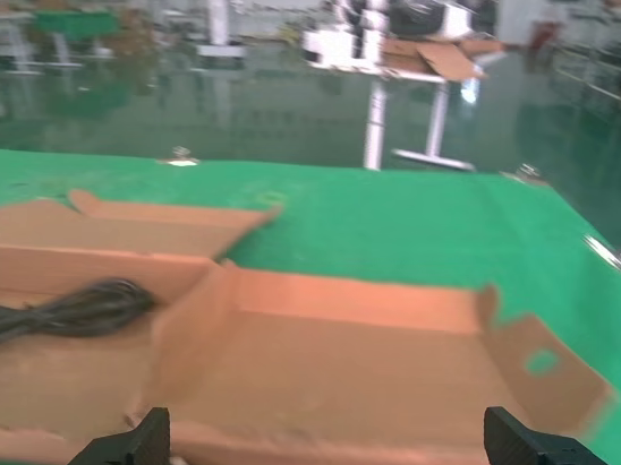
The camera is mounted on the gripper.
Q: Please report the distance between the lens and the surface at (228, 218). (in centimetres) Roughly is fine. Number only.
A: 57
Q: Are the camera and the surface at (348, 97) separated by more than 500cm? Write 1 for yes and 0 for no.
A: 0
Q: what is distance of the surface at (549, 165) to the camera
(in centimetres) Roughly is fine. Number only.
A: 268
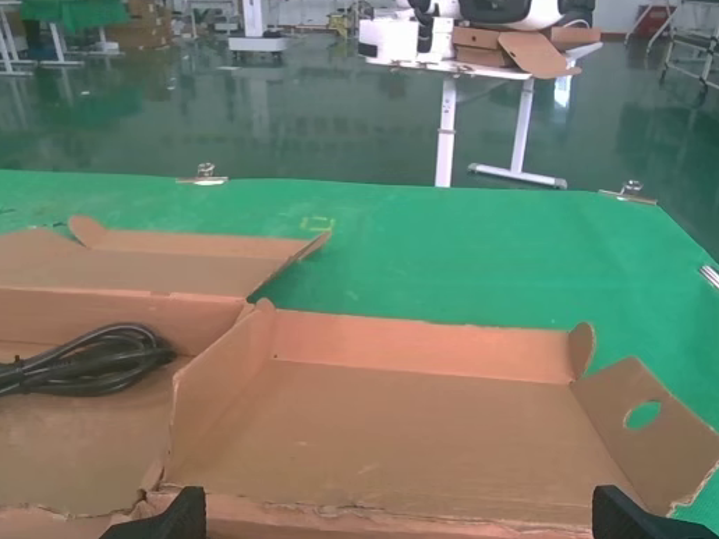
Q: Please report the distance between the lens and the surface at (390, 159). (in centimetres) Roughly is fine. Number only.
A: 293
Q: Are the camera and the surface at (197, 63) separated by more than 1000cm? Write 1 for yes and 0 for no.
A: 0
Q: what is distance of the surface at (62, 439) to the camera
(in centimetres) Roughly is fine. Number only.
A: 35
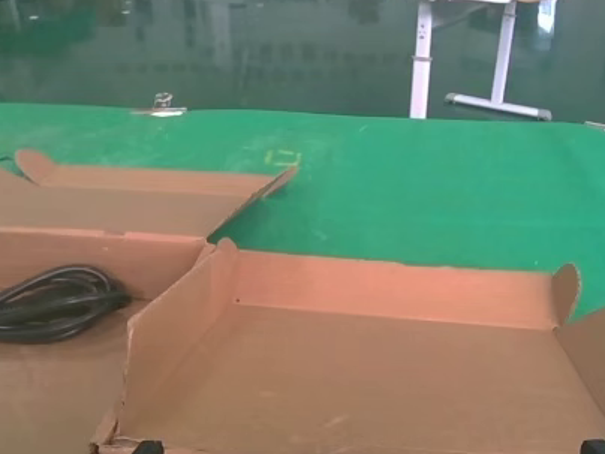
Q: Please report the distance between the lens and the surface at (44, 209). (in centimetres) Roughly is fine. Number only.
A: 50
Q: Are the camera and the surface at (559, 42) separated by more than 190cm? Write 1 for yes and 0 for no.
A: 1
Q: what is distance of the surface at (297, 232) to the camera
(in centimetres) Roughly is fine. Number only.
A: 51
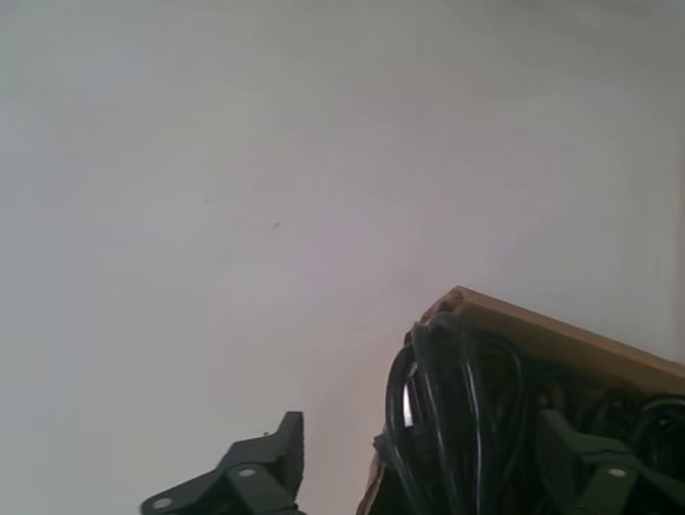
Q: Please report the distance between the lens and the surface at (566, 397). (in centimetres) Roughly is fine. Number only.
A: 29
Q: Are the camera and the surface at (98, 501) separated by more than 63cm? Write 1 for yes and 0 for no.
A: 0
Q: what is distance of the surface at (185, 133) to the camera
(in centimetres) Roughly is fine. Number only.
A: 33
